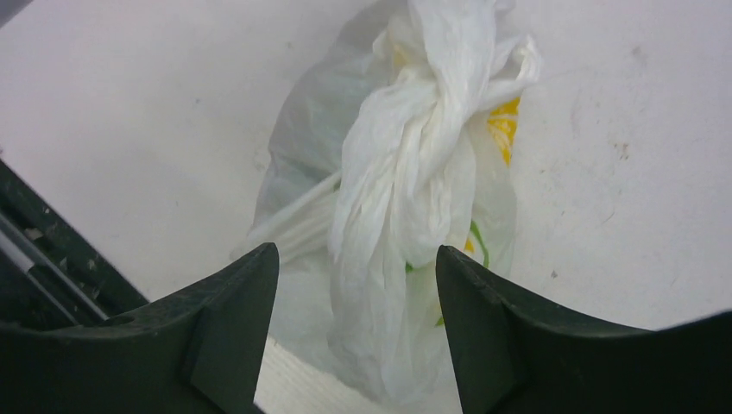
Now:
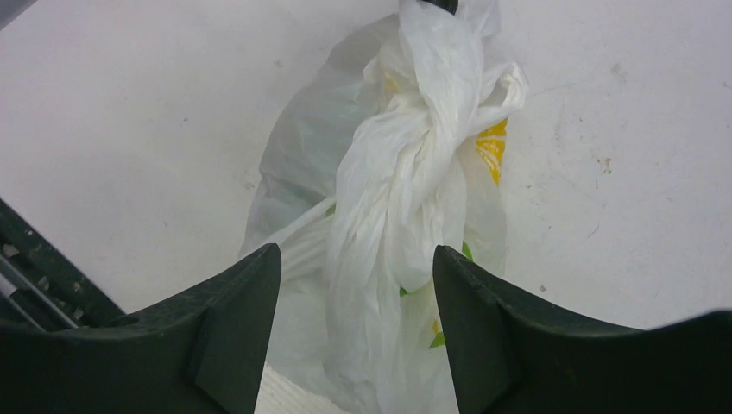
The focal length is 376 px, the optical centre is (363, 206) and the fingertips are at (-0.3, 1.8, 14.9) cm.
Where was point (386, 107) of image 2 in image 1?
[394, 80]
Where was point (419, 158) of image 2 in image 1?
[427, 130]
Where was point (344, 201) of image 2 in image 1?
[349, 173]
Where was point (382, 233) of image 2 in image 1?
[388, 207]
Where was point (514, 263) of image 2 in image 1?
[525, 248]
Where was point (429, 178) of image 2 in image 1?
[437, 150]
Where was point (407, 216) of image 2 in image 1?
[414, 189]
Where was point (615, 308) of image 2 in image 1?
[628, 295]
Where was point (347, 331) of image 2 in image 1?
[352, 307]
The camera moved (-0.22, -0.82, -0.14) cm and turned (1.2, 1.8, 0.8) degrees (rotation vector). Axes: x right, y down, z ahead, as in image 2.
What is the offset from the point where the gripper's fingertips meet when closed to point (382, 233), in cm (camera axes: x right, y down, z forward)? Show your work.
Match in image 1: (388, 207)
Lens distortion: small
Without the rotation = (388, 207) rotated by (-1.2, -1.8, -0.8) degrees = (376, 215)
Parallax in y = 215 − 233 = -18 px
Pixels from centre = 215 − 206 = 9 px
Depth = (focal length × move down − pixels from centre × move ahead) ÷ parallax = (376 × (-0.82) − 9 × (-0.14)) ÷ (-18) = (-308.32 − (-1.26)) ÷ (-18) = -307.06 ÷ (-18) = 17.1 cm
Right of the camera = (x − centre x) × depth ÷ focal length = (382 − 363) × 17.1 ÷ 376 = 0.9 cm
Down from the camera = (y − centre y) × depth ÷ focal length = (233 − 206) × 17.1 ÷ 376 = 1.2 cm
From the fingertips = (right, down, depth) − fingertips = (0.9, 1.2, 17.1) − (-0.3, 1.8, 14.9) = (1.2, -0.6, 2.2) cm
Between the fingers? no
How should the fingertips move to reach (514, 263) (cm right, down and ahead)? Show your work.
Match in image 1: (525, 248)
Lens distortion: small
Without the rotation = (525, 248) rotated by (-1.2, -1.8, -0.8) degrees = (512, 253)
Parallax in y = 253 − 263 = -10 px
Pixels from centre = 253 − 206 = 47 px
Depth = (focal length × move down − pixels from centre × move ahead) ÷ parallax = (376 × (-0.82) − 47 × (-0.14)) ÷ (-10) = (-308.32 − (-6.58)) ÷ (-10) = -301.74 ÷ (-10) = 30.2 cm
Right of the camera = (x − centre x) × depth ÷ focal length = (514 − 363) × 30.2 ÷ 376 = 12.1 cm
Down from the camera = (y − centre y) × depth ÷ focal length = (263 − 206) × 30.2 ÷ 376 = 4.6 cm
From the fingertips = (right, down, depth) − fingertips = (12.1, 4.6, 30.2) − (-0.3, 1.8, 14.9) = (12.4, 2.8, 15.3) cm
Between the fingers? no
